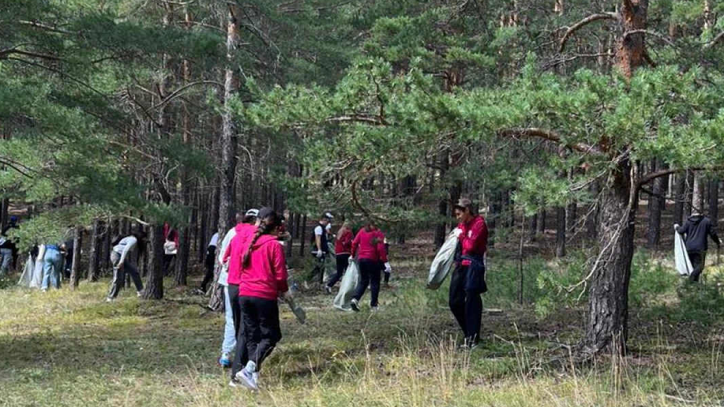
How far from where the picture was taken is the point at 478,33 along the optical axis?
31.1 feet

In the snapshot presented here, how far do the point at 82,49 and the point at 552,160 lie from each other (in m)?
6.56

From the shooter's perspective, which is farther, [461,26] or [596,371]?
[461,26]

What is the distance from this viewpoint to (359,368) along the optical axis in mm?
7741

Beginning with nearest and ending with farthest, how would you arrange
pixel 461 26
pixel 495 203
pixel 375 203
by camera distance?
pixel 461 26
pixel 375 203
pixel 495 203

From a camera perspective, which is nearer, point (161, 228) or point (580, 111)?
point (580, 111)

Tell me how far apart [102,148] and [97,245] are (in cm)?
1384

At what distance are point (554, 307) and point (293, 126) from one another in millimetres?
2864

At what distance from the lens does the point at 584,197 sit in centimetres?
733

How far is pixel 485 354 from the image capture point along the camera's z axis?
7.99 m

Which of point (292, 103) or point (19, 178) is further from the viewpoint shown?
point (19, 178)

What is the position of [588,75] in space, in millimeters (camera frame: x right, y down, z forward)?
(1666, -942, 5689)

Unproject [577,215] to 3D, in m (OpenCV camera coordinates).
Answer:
(11.58, 0.66, 41.53)

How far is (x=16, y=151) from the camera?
509 inches

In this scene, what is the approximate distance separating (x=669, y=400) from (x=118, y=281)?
13393 mm

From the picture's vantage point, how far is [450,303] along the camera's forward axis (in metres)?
8.60

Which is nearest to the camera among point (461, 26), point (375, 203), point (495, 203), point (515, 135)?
point (515, 135)

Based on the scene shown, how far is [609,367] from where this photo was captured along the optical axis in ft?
22.5

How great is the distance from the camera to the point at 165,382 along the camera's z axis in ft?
25.3

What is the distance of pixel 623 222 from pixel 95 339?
308 inches

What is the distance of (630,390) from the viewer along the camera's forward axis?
572 centimetres

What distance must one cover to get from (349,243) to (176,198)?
3.97 metres

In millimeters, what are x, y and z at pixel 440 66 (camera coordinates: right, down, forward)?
(1296, -2254, 12772)
